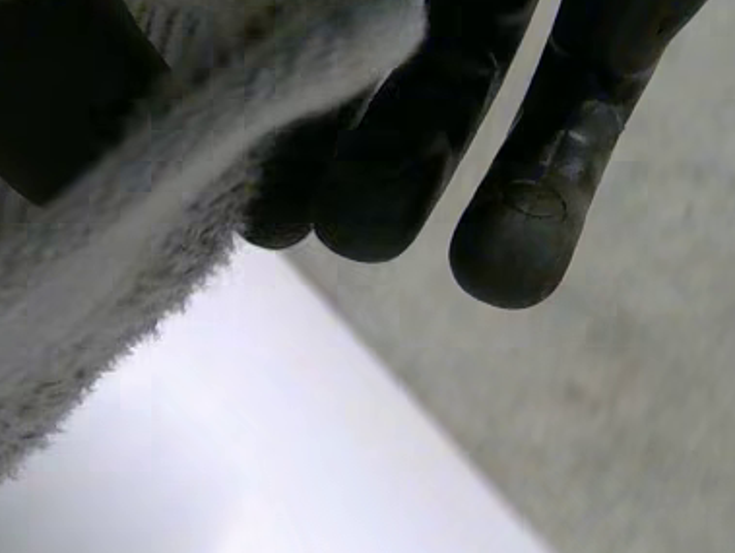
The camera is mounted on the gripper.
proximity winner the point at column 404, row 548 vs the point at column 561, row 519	the point at column 404, row 548
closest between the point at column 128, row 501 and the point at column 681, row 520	the point at column 128, row 501
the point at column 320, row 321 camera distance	64 cm
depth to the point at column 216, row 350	45 cm
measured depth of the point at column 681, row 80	62 cm
